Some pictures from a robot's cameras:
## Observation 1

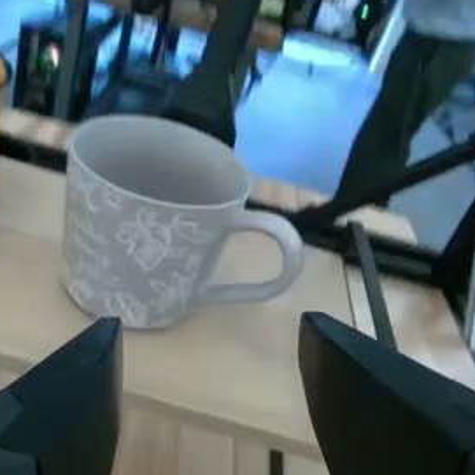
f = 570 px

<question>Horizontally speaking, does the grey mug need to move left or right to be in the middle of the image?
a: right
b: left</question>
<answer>a: right</answer>
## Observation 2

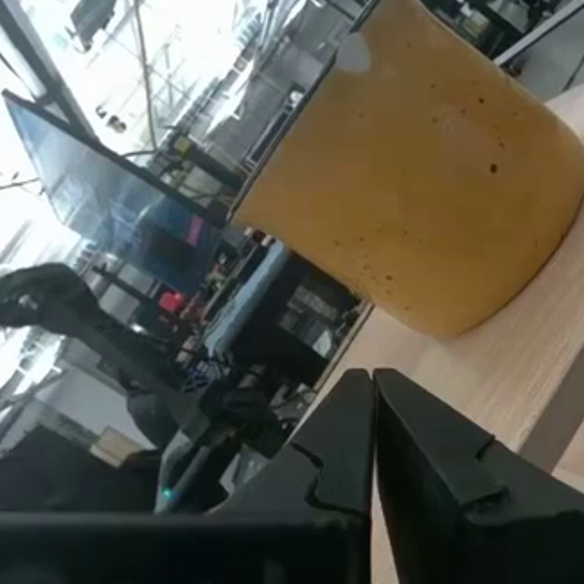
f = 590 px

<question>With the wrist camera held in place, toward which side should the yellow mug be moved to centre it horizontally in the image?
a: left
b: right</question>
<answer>a: left</answer>
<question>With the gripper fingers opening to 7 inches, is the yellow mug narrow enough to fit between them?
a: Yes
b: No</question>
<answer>a: Yes</answer>
